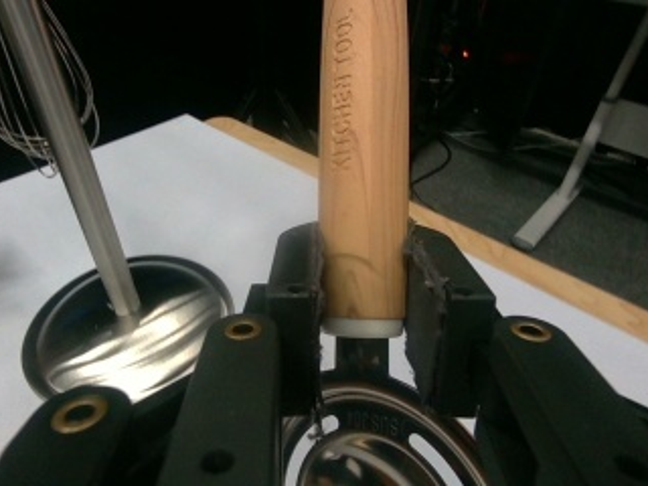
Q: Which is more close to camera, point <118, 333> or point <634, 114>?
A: point <118, 333>
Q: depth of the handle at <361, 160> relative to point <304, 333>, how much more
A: approx. 2.5 cm
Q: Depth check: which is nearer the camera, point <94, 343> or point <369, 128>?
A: point <369, 128>
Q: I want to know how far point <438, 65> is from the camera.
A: approx. 173.8 cm
